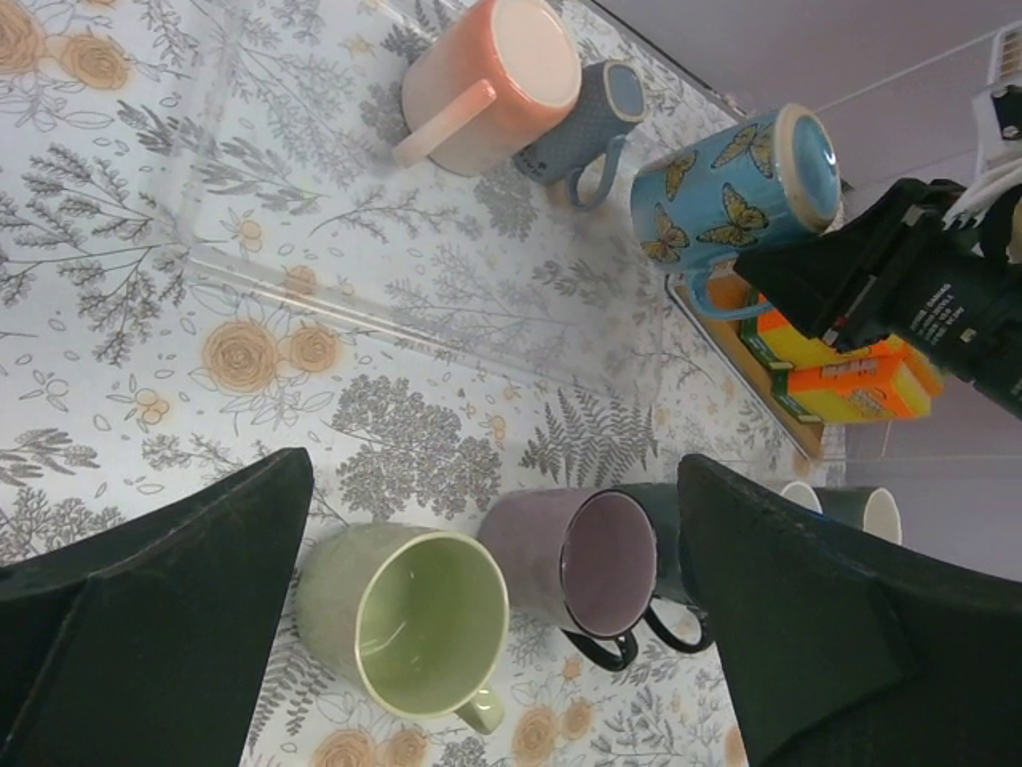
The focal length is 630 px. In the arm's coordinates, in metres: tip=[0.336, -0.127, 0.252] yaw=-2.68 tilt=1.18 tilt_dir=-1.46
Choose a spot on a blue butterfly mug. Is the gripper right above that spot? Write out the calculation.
Blue butterfly mug: at (727, 184)
Spot straight below the gripper: (211, 481)
Offset right in the picture ~ 0.247 m
Offset up in the picture ~ 0.187 m
Picture right, in the arm's axes = (cos(yaw), sin(yaw)) = (cos(-2.68), sin(-2.68)) = (-0.895, -0.445)
Picture up, in the arm's axes = (-sin(yaw), cos(yaw)) = (0.445, -0.895)
Move = offset right * picture right + offset up * picture up = 0.247 * (-0.895, -0.445) + 0.187 * (0.445, -0.895) = (-0.138, -0.277) m
Target = tip + move = (0.336, -0.127) + (-0.138, -0.277) = (0.198, -0.404) m
Distance to move = sqrt((-0.138)**2 + (-0.277)**2) = 0.309 m
Lined up (within 0.02 m)? 0.309 >= 0.02, so no
